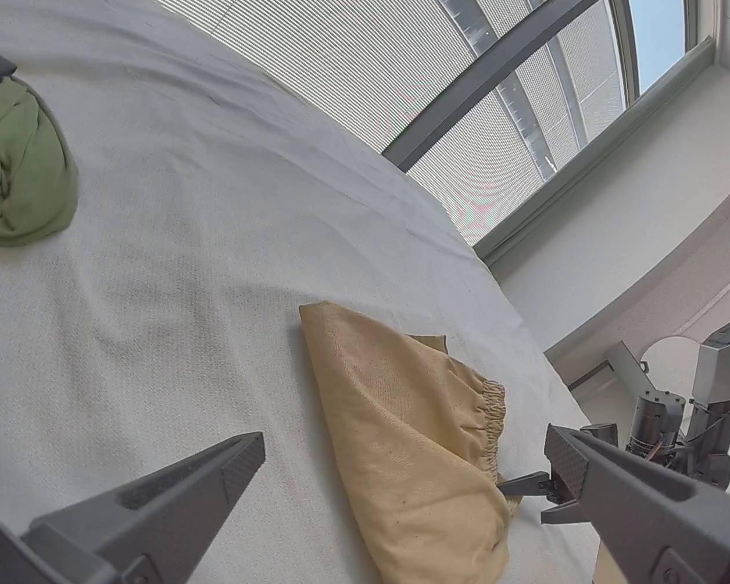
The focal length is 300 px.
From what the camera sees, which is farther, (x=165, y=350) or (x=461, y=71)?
(x=461, y=71)

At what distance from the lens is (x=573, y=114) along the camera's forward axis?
1380 millimetres

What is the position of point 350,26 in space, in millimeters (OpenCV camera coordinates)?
(-79, -983, 890)

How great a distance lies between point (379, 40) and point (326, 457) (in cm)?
135.1

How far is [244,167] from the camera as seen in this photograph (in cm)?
35.5

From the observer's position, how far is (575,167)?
1570mm

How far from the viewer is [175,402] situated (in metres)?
0.15

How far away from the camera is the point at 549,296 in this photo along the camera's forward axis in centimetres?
176.5

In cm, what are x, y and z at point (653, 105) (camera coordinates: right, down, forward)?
(190.2, -126.5, 124.4)

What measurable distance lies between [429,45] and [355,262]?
1.23 meters

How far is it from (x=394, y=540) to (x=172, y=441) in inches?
5.20

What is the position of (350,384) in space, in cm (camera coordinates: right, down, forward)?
(-1.1, 6.5, 20.6)

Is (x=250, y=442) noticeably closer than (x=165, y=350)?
Yes

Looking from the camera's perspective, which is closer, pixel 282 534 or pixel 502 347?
pixel 282 534

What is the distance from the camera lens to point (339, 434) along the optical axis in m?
0.19

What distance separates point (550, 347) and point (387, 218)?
166.6 centimetres

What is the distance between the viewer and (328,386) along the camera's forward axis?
206 millimetres

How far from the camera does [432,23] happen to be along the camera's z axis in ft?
3.13

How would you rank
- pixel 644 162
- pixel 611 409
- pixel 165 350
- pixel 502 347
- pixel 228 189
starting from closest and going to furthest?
pixel 165 350 → pixel 228 189 → pixel 502 347 → pixel 644 162 → pixel 611 409

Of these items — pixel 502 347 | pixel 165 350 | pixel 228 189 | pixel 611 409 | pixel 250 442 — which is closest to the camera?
pixel 250 442

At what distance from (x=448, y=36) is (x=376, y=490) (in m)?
1.54

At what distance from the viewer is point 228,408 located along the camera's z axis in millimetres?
171

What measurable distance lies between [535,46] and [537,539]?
1.70 metres
